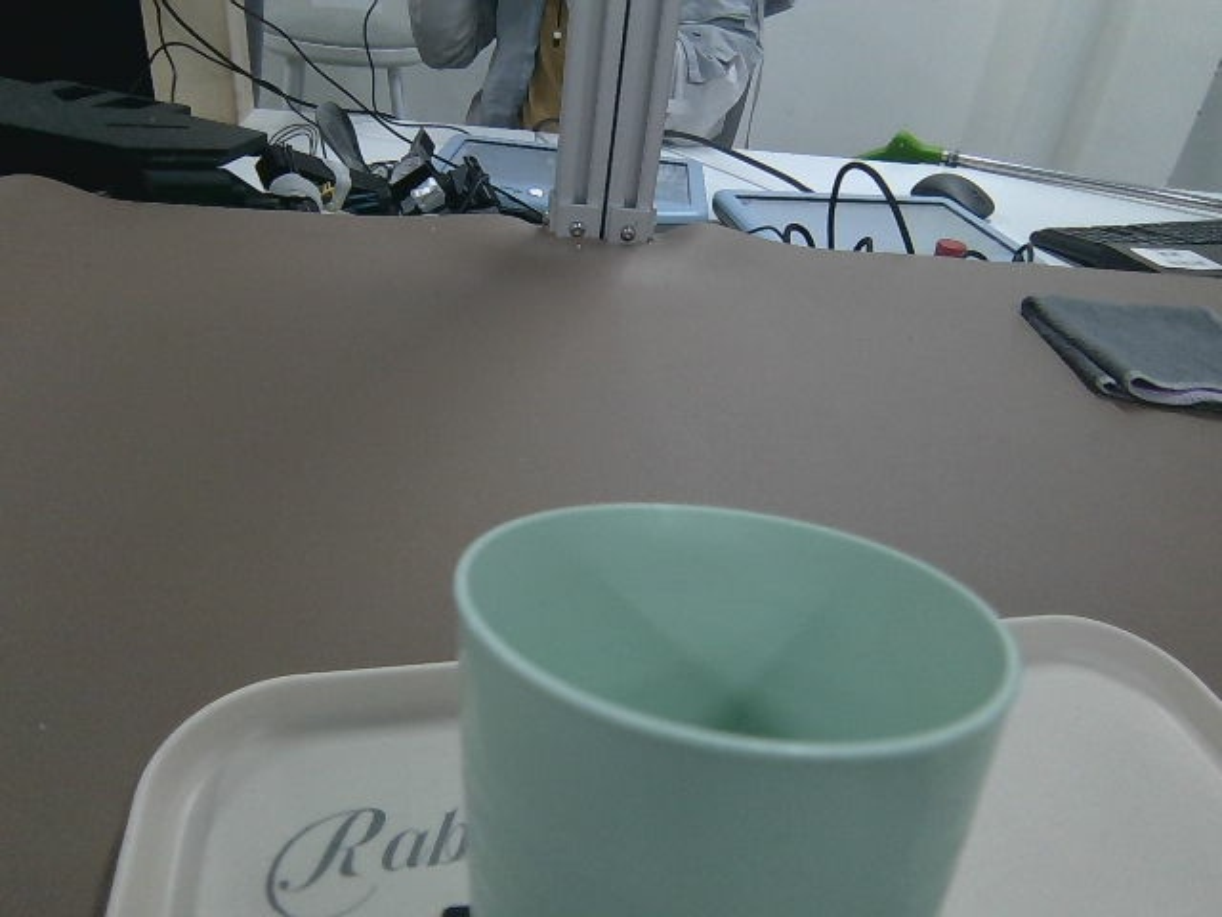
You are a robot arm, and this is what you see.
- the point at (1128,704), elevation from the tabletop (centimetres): 0.0
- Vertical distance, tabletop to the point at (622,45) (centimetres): 12.0
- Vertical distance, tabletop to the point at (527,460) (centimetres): 0.0
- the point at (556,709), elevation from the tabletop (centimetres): 12.8
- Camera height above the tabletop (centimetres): 20.3
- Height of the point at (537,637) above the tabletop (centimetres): 9.8
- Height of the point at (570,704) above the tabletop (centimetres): 13.0
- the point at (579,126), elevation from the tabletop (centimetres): 7.3
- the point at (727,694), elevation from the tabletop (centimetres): 8.3
